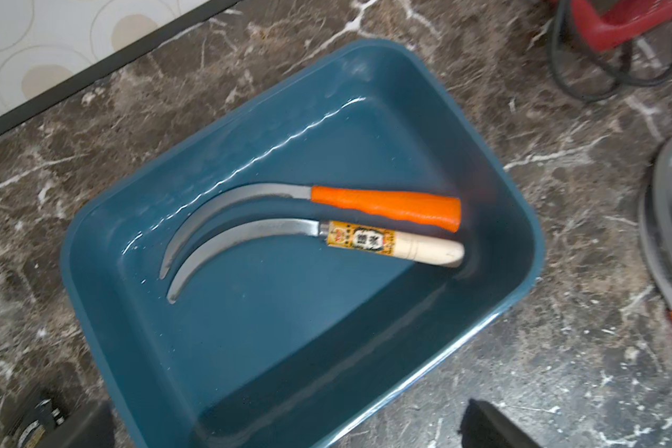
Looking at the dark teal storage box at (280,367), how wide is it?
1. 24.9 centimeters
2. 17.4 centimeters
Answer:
1. 24.9 centimeters
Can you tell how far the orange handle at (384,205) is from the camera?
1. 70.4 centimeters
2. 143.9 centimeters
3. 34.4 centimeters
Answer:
3. 34.4 centimeters
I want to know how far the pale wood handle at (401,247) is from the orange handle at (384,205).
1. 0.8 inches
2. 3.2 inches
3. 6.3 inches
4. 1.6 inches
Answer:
4. 1.6 inches
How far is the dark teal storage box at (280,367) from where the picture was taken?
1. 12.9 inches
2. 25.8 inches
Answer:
1. 12.9 inches
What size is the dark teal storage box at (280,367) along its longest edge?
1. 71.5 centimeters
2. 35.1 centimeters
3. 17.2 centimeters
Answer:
2. 35.1 centimeters
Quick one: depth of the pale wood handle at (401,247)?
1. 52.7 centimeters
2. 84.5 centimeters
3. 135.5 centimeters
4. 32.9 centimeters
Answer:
4. 32.9 centimeters
